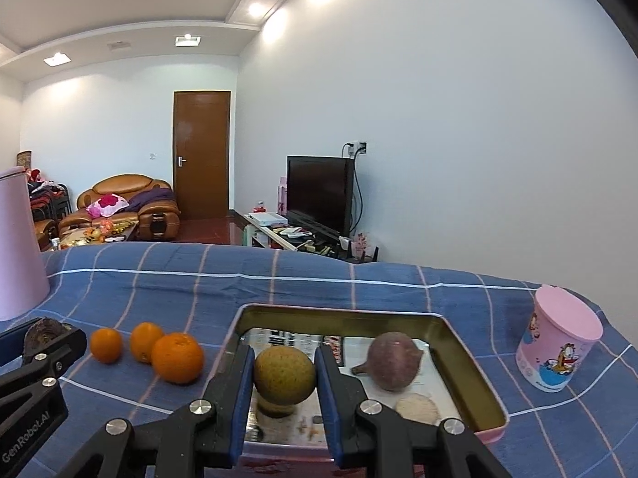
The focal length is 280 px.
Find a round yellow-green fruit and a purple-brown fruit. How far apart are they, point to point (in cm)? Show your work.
Round yellow-green fruit: at (284, 379), depth ≈ 10.4 cm
Purple-brown fruit: at (393, 356), depth ≈ 20.1 cm
Difference across the image ≈ 8.9 cm
Depth difference = 20.1 - 10.4 = 9.7 cm
Distance = √(difference across the image² + depth difference²) = √(8.9² + 9.7²) = 13.2 cm
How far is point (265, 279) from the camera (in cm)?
31.7
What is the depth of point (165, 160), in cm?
364.3
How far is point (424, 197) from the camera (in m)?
1.143
